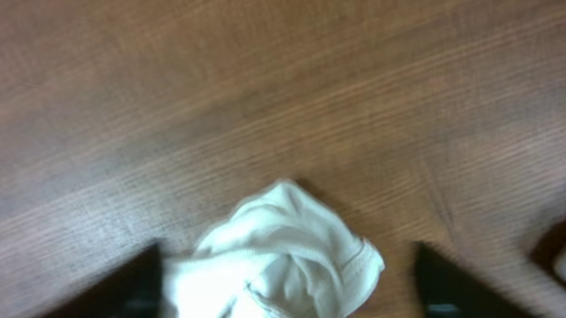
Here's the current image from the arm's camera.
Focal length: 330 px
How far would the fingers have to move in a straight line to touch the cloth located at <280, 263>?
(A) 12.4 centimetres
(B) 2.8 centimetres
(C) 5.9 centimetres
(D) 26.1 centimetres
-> C
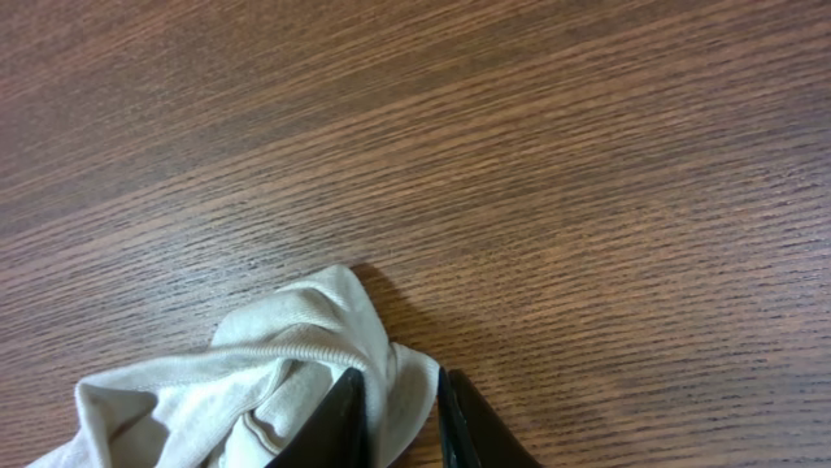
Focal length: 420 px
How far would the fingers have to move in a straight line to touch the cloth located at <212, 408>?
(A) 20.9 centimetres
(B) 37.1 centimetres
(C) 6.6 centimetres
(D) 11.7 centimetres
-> C
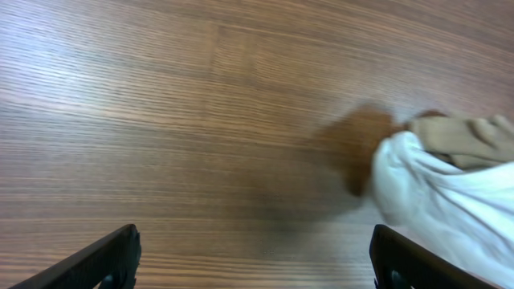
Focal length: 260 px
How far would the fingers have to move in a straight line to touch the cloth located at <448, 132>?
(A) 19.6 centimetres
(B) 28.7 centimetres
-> B
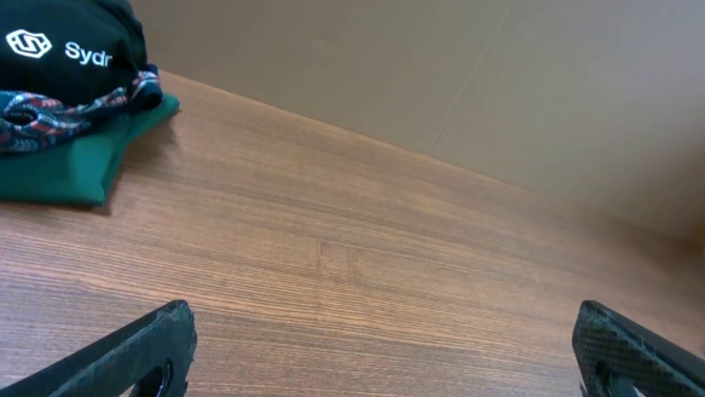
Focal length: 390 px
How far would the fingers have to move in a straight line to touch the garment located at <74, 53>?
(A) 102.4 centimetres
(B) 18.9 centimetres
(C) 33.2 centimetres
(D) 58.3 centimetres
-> C
